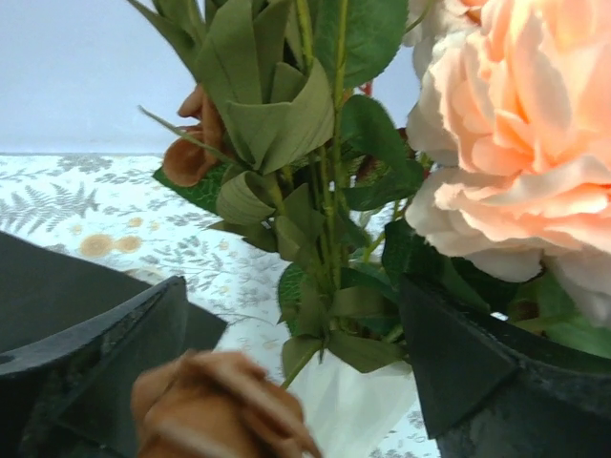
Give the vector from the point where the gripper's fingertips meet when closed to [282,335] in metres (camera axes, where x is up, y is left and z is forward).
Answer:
(-0.099, 0.021, 0.309)

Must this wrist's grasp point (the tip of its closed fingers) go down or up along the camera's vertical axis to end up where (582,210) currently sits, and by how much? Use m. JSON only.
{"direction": "up", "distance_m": 0.024}

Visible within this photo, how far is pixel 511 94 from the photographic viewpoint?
0.281 feet

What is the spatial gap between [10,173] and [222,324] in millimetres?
409

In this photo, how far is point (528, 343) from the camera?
0.084 m

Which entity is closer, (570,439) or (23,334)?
(570,439)

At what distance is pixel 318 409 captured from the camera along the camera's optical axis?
9.82 inches

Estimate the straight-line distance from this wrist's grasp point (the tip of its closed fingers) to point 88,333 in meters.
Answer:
0.074

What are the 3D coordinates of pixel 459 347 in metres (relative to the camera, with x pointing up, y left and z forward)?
(-0.029, -0.037, 0.099)

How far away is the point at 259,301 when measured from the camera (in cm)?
48.6

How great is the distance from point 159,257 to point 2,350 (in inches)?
7.39

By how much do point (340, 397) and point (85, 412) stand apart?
17.2cm

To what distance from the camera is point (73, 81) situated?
559 millimetres

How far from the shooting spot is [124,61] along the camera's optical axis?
54.7 cm

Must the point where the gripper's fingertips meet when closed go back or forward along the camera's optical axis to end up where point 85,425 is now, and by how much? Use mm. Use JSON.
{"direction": "back", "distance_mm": 70}

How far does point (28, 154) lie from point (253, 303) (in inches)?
17.86

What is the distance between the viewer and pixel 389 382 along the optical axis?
0.216m

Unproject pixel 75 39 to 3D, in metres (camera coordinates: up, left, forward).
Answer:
(0.243, 0.294, 0.519)

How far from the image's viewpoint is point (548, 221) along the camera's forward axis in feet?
0.269

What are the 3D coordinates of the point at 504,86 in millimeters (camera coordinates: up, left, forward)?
(29, -41, 86)

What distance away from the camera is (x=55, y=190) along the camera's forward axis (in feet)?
1.877

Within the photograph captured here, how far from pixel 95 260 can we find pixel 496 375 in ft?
1.687

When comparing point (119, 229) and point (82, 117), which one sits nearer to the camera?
point (119, 229)

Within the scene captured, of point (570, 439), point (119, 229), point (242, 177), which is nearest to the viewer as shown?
point (570, 439)

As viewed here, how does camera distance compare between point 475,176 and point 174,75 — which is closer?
point 475,176

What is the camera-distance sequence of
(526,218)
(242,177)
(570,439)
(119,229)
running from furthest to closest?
(119,229) → (242,177) → (526,218) → (570,439)

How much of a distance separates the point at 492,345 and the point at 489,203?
0.095 ft
